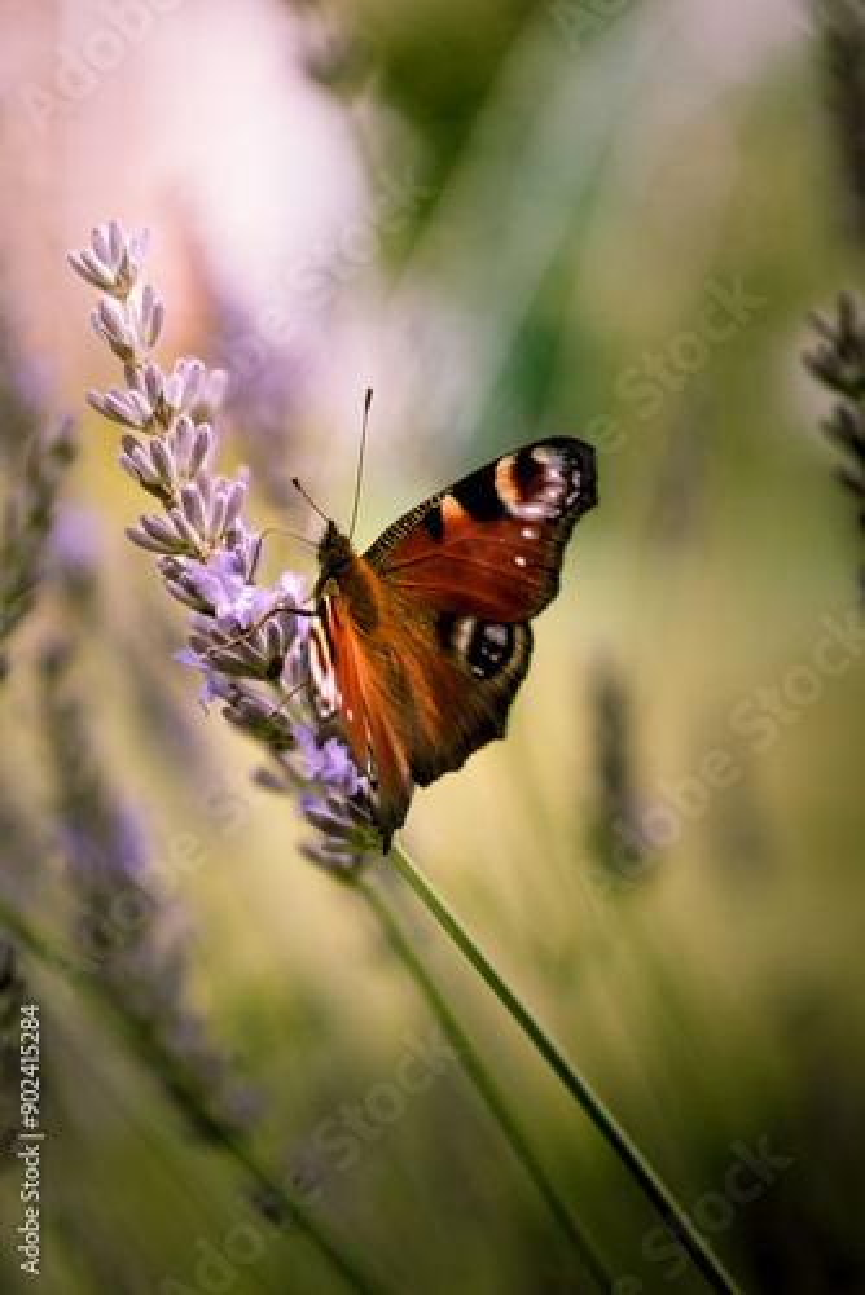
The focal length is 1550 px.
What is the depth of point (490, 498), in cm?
15.9
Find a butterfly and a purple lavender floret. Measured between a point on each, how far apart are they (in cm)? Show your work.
Butterfly: pixel (444, 620), depth ≈ 16.5 cm
Purple lavender floret: pixel (216, 552), depth ≈ 14.7 cm
Difference across the image ≈ 2.3 cm
Depth difference = 16.5 − 14.7 = 1.8 cm
Total distance = √(difference across the image² + depth difference²) = √(2.3² + 1.8²) = 2.9 cm
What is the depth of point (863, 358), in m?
0.160
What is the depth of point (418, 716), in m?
0.160
